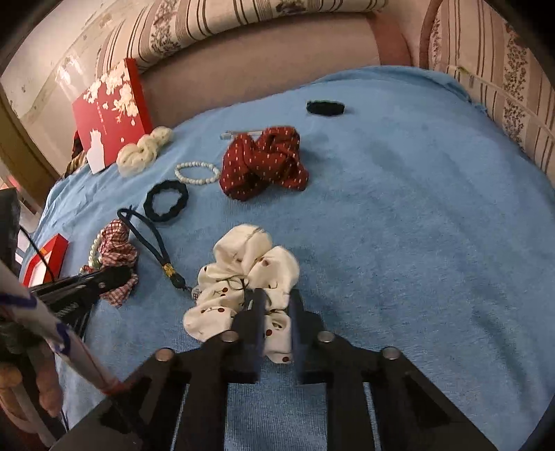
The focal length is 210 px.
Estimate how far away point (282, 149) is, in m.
0.17
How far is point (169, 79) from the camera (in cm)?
35.3
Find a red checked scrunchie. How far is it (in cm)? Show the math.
Pixel: (253, 165)
Edges: (222, 170), (299, 156)
Apparent size = √((299 − 222)² + (170 − 156)²) = 78 px
Real size ≈ 6.7 cm
Distance from the camera = focal length × real size / apparent size = 210 × 6.7 / 78 = 18.0 cm
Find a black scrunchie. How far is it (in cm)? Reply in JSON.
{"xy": [166, 185], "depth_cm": 23.0}
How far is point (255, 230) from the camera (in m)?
0.13
